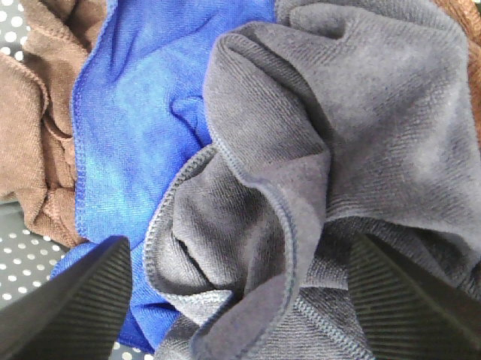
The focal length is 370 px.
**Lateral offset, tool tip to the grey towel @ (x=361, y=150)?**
0.049 m right

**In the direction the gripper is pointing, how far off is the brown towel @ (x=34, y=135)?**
0.121 m

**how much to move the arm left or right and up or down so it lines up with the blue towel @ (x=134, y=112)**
0.061 m left; 0.022 m up

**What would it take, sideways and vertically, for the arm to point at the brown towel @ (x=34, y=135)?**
0.124 m left; 0.007 m up

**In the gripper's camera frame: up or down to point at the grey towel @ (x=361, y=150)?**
Up

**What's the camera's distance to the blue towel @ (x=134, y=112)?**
0.224 m

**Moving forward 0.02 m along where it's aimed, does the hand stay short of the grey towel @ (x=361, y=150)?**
Yes

